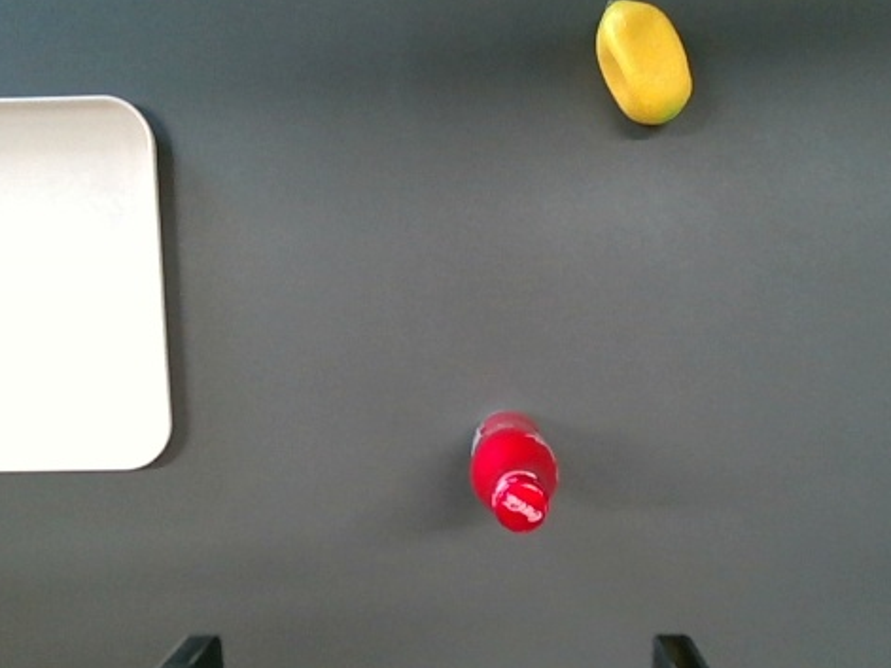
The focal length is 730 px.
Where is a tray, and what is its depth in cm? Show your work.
Location: (16, 354)
Edges: (10, 100), (16, 469)
Apparent size = √((16 − 10)² + (469 − 100)²) = 369 px
Real size ≈ 26.8 cm
Depth = focal length × real size / apparent size = 730 × 26.8 / 369 = 53.0 cm
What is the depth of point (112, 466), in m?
0.540
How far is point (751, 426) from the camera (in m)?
0.540
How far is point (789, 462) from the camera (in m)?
0.543
